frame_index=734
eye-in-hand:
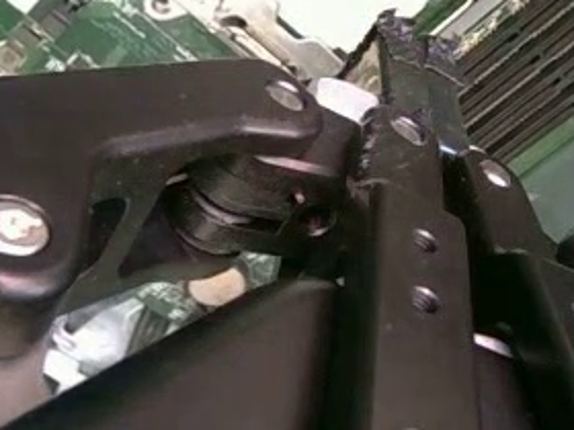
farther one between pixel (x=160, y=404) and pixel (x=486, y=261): pixel (x=486, y=261)
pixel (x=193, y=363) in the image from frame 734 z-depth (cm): 7
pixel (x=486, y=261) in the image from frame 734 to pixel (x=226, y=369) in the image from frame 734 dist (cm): 4
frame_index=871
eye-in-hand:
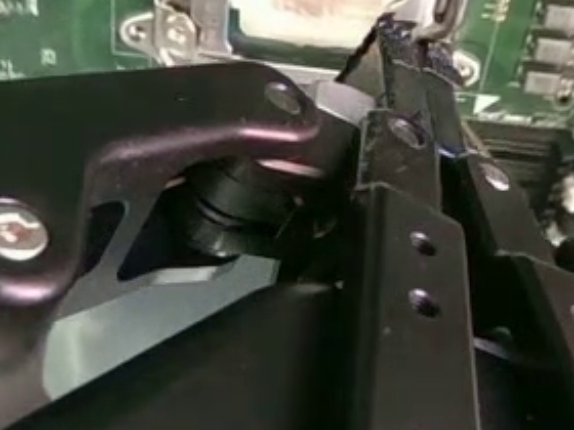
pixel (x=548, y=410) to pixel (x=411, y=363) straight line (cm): 2
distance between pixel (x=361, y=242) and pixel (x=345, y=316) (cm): 1
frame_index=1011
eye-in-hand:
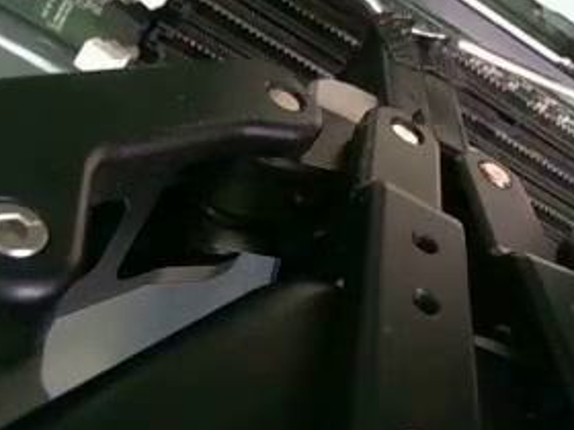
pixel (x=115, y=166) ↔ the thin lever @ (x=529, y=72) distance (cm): 10
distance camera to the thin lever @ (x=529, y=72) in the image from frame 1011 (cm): 16
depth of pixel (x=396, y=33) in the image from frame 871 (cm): 16
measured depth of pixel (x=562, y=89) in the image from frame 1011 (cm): 16
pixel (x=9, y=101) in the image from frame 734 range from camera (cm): 9
